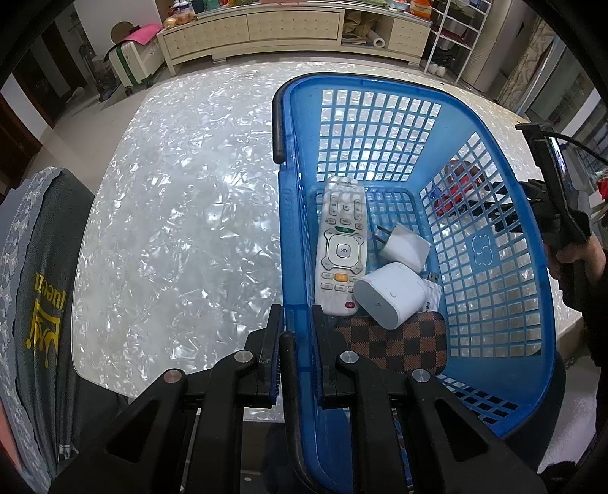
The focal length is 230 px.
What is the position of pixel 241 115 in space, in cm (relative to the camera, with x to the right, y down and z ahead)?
(-8.7, -20.5, 30.0)

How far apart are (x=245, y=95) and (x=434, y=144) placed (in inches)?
11.98

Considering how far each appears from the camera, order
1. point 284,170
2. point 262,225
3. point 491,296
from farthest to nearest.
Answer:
point 262,225 → point 491,296 → point 284,170

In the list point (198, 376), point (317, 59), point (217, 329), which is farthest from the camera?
point (317, 59)

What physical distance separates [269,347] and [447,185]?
0.223m

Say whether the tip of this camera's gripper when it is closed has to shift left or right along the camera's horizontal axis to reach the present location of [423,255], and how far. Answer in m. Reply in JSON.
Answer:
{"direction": "right", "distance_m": 0.119}

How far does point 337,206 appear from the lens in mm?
220

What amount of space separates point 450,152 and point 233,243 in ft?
0.788

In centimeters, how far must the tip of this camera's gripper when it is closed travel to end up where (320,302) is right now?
6.9

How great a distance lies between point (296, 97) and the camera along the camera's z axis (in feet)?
0.455

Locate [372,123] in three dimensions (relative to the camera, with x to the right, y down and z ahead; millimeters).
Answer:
(63, -111, 173)

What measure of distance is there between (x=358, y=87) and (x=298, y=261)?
14.0cm

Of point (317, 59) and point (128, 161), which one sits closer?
point (128, 161)

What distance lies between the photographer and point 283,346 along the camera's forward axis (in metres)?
0.087

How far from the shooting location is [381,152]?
0.204 metres

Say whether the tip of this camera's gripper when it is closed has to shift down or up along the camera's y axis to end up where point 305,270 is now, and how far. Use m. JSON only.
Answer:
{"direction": "up", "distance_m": 0.027}

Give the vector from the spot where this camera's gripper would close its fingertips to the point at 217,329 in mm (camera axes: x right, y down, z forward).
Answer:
(-79, 40, 76)

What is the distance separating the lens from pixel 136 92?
42.45 inches

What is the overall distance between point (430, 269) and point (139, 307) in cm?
32.1

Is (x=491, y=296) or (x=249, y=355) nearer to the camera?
(x=249, y=355)

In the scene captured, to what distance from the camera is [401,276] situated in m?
0.181

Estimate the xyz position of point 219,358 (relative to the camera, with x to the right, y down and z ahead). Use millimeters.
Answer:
(-77, 101, 197)

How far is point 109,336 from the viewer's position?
7.71 inches

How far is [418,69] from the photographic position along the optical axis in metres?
1.118

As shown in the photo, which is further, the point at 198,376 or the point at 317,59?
the point at 317,59

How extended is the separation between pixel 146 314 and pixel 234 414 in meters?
0.216

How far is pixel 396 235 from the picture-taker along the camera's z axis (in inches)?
8.20
